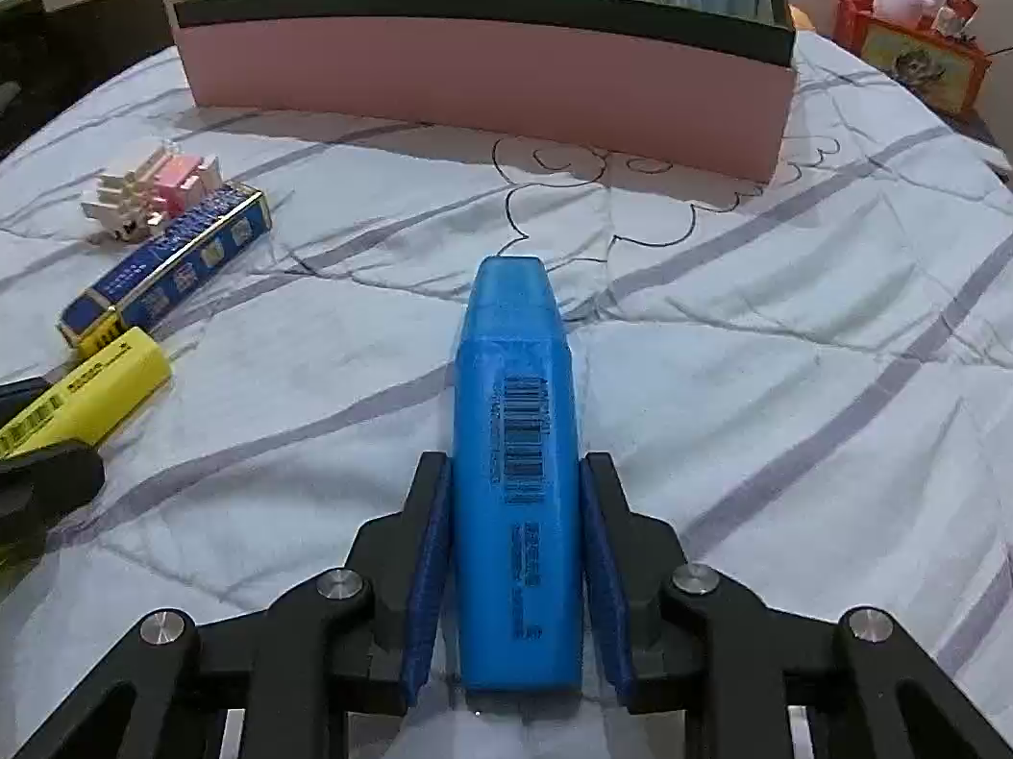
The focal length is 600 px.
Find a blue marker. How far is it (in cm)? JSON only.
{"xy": [514, 401], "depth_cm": 11.6}
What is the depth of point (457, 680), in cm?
9.2
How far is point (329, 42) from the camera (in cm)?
21.7
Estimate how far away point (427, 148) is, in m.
0.214
